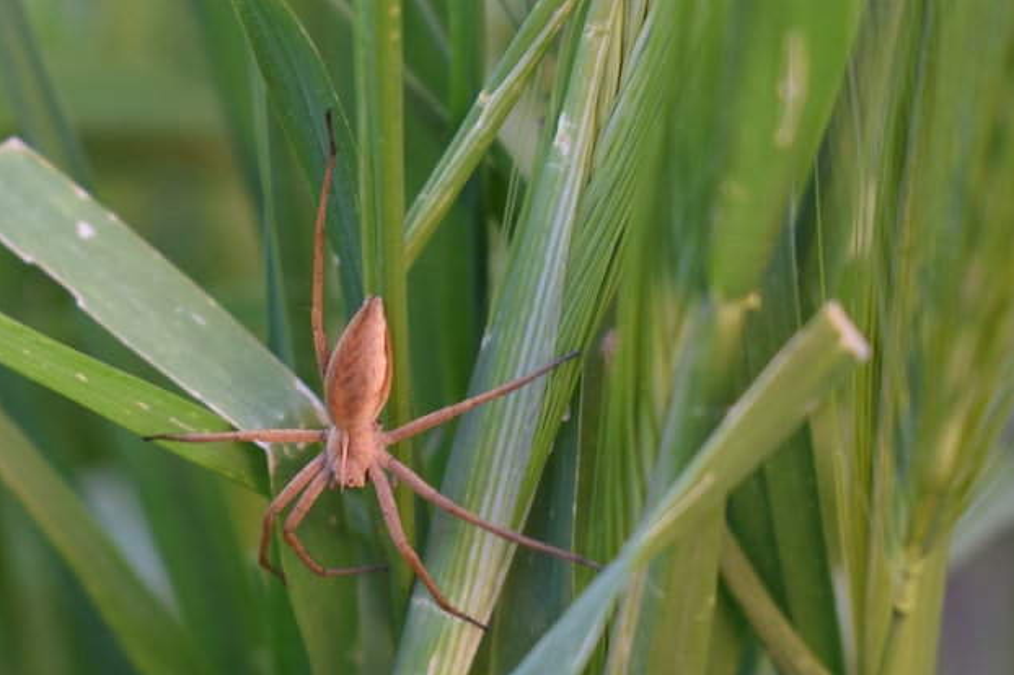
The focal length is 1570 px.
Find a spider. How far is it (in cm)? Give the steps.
Location: (362, 436)
Opposite edges: (328, 113), (455, 617)
Apparent size = √((455 - 328)² + (617 - 113)²) = 520 px
Actual size ≈ 3.7 cm
Distance from the camera = focal length · actual size / apparent size = 1570 · 3.7 / 520 = 11.2 cm
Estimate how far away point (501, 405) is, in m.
0.103
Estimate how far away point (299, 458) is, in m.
0.111
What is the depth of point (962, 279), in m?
0.091
